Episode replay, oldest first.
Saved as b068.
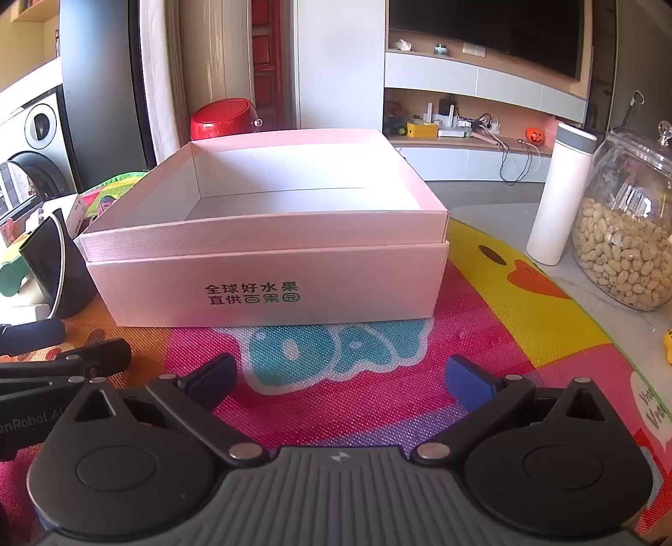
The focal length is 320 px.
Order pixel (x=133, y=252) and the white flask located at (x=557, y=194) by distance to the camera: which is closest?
pixel (x=133, y=252)
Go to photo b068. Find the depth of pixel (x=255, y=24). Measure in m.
1.316
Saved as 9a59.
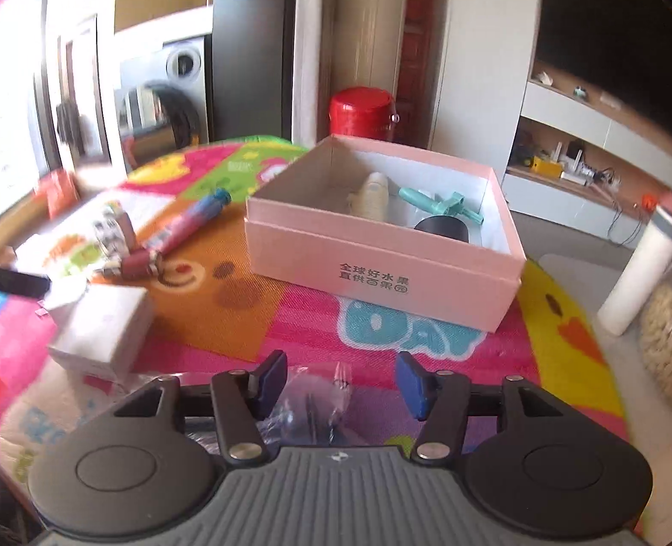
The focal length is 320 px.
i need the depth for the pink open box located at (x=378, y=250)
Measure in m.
0.212
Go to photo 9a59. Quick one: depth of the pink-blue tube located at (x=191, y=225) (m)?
0.300
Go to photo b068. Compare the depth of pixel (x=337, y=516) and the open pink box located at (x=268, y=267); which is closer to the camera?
pixel (x=337, y=516)
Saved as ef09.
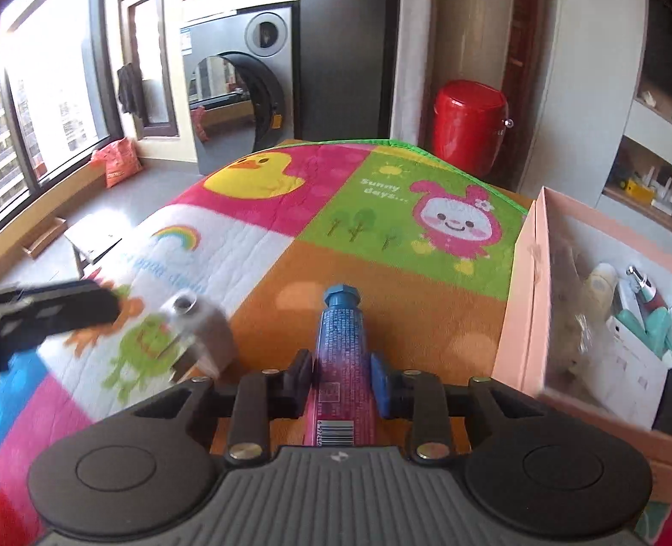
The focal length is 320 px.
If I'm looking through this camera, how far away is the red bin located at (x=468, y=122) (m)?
0.877
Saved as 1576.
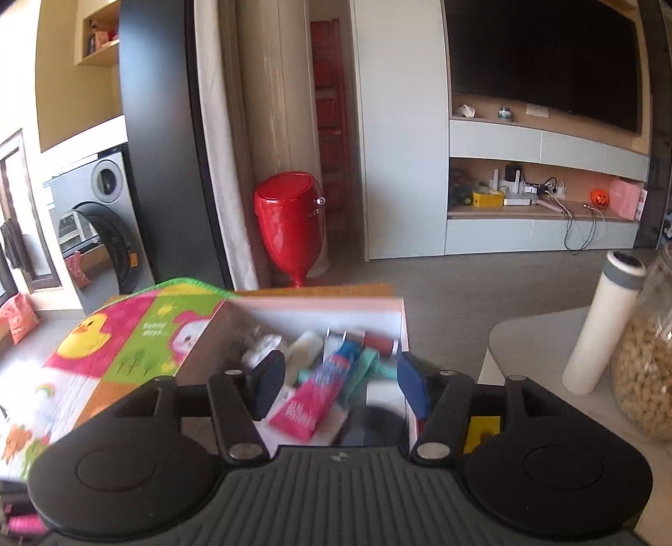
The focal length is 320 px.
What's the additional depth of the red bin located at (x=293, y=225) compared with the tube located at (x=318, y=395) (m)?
0.912
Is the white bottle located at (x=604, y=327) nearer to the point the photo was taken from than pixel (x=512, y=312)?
Yes
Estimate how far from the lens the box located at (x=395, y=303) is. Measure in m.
0.316
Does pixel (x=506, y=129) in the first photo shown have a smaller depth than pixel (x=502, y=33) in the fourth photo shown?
No
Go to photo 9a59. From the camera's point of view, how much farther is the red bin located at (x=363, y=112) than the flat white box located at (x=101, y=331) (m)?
0.884
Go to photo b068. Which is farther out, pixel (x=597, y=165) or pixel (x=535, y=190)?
pixel (x=535, y=190)
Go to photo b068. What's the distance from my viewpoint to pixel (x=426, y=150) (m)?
1.701
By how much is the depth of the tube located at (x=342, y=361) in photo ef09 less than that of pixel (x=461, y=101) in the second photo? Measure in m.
1.224
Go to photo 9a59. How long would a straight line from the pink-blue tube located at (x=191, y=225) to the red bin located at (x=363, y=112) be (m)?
0.956
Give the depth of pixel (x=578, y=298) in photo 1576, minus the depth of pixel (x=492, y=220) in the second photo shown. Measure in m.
1.033
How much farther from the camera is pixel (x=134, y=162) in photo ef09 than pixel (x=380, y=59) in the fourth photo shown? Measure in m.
0.372
